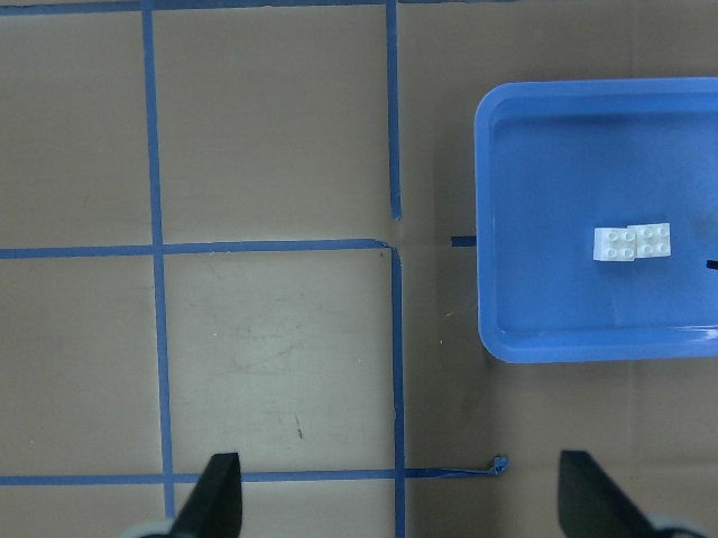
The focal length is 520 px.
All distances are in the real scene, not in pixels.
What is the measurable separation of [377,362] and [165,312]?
0.730 ft

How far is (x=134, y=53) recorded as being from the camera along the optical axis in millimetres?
514

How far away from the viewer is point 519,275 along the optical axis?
528 mm

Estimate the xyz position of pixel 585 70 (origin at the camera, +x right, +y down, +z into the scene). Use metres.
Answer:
(0.221, -0.200, 0.515)

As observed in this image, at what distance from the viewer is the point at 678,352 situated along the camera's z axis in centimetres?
50.1

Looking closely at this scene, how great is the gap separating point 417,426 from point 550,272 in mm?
207

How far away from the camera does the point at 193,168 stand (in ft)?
1.712

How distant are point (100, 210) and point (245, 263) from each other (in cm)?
15.5

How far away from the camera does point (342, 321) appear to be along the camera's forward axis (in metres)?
0.531

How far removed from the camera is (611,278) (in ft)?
1.730

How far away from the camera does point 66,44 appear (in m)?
0.514

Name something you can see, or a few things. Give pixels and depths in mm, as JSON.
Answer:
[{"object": "tray", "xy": [561, 168], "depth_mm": 520}]

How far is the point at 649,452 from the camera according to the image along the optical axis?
0.539 meters

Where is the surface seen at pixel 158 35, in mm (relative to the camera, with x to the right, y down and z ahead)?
(-201, -233, 513)

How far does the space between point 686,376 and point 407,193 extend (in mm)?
342
